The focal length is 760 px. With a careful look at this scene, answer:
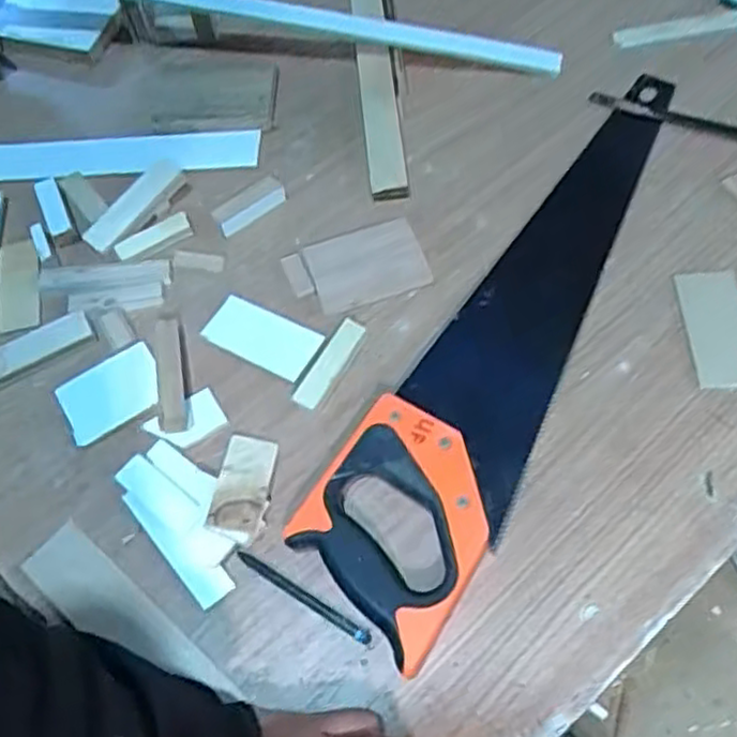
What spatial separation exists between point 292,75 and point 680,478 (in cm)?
49.8

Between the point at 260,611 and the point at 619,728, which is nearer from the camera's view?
the point at 260,611

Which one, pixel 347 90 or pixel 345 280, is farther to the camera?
pixel 347 90

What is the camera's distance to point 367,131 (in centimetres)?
66.9

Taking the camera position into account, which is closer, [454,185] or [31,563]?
[31,563]

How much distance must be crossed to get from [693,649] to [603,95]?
845 millimetres

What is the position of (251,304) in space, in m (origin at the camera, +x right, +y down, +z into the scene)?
(-0.091, -0.050, 0.594)

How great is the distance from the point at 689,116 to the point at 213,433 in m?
0.482

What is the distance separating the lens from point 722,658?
1124 millimetres

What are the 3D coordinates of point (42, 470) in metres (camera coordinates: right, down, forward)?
(-0.234, 0.074, 0.549)

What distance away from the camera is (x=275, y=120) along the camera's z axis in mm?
687

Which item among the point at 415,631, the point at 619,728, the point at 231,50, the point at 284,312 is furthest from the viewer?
the point at 619,728

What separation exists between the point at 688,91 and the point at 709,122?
0.042 meters

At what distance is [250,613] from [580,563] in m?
0.211

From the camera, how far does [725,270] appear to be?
0.579 m

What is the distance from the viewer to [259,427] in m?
0.543

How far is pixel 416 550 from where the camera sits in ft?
1.629

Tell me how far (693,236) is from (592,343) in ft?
0.426

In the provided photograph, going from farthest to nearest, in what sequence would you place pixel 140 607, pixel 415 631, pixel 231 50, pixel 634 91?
pixel 231 50
pixel 634 91
pixel 140 607
pixel 415 631

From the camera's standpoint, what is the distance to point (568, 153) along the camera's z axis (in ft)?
2.133

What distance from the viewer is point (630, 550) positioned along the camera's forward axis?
1.588 feet

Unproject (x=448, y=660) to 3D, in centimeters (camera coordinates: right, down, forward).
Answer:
(4.8, 17.6, 46.0)

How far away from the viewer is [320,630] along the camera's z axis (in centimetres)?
47.6
